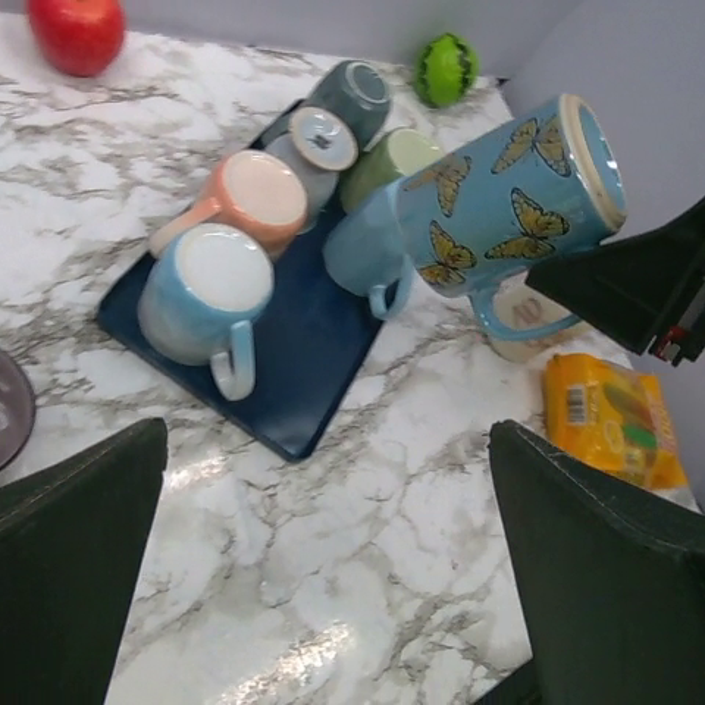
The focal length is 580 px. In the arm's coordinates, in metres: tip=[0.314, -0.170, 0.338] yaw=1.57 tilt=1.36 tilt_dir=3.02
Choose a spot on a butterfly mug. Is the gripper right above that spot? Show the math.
Butterfly mug: pixel (530, 191)
Going straight down, the gripper lands at: (120, 560)
Offset right in the image: about 0.136 m
Offset up in the image: about 0.165 m
Image right, in the arm's axes = (cos(yaw), sin(yaw)) = (cos(1.57), sin(1.57)) = (0.001, 1.000)
Image up, in the arm's axes = (-sin(yaw), cos(yaw)) = (-1.000, 0.001)
Move = offset right * image right + offset up * image up = 0.136 * (0.001, 1.000) + 0.165 * (-1.000, 0.001) = (-0.165, 0.136) m
Goal = tip + move = (0.314, -0.170) + (-0.165, 0.136) = (0.149, -0.034) m
Length of the move = sqrt((-0.165)^2 + 0.136^2) = 0.214 m
Lined up (within 0.02 m)? 0.214 >= 0.02, so no
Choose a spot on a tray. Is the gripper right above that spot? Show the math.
Tray: pixel (315, 329)
Going straight down, the gripper lands at: (120, 560)
Offset right in the image: about 0.142 m
Offset up in the image: about 0.218 m
Image right, in the arm's axes = (cos(yaw), sin(yaw)) = (cos(1.57), sin(1.57)) = (0.001, 1.000)
Image up, in the arm's axes = (-sin(yaw), cos(yaw)) = (-1.000, 0.001)
Move = offset right * image right + offset up * image up = 0.142 * (0.001, 1.000) + 0.218 * (-1.000, 0.001) = (-0.218, 0.142) m
Goal = tip + move = (0.314, -0.170) + (-0.218, 0.142) = (0.096, -0.028) m
Length of the move = sqrt((-0.218)^2 + 0.142^2) = 0.260 m
Lined up (within 0.02 m)? 0.260 >= 0.02, so no
